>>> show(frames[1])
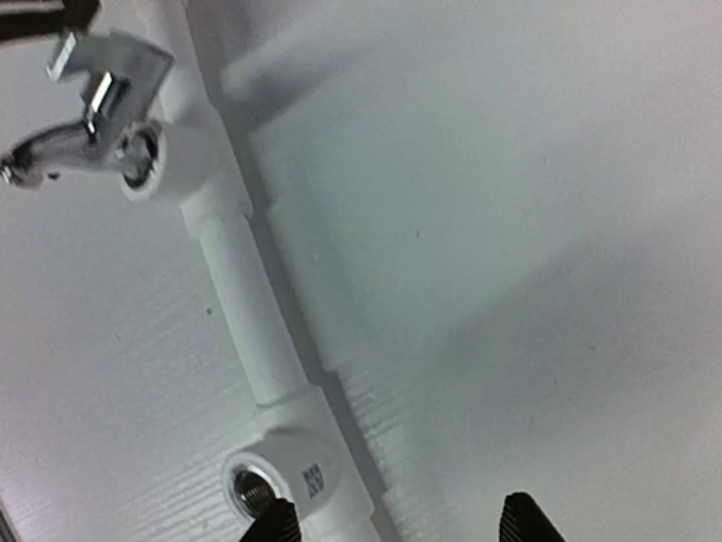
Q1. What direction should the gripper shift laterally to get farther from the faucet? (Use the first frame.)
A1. right

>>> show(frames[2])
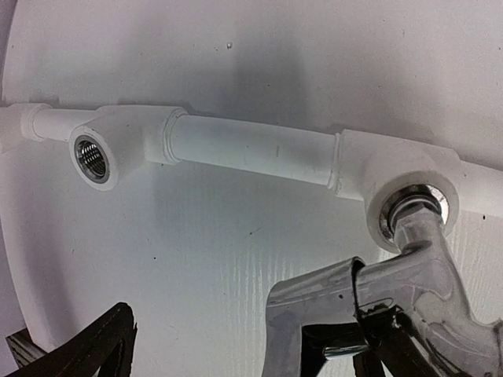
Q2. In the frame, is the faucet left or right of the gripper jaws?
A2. right

